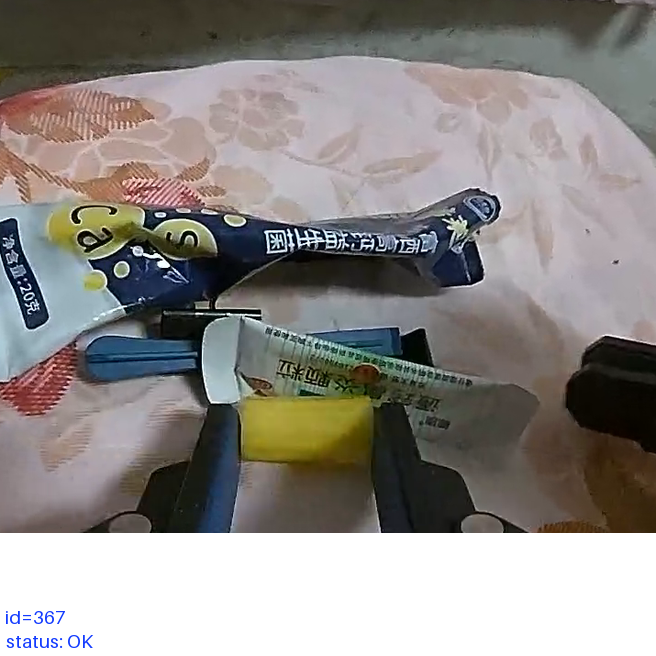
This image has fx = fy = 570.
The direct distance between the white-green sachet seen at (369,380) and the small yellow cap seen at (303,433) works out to 2.0 cm.
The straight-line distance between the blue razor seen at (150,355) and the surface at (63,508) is 3.9 cm.
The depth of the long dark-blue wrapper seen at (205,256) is 12.0 cm.
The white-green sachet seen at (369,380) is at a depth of 12.3 cm.
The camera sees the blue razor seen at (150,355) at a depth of 11.8 cm.
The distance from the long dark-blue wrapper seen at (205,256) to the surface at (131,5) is 95.9 cm.
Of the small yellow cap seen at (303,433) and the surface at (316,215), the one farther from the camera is the surface at (316,215).
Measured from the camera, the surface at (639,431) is 11.6 cm away.
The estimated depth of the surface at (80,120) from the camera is 16.4 cm.
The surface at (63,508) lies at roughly 9.3 cm from the camera.
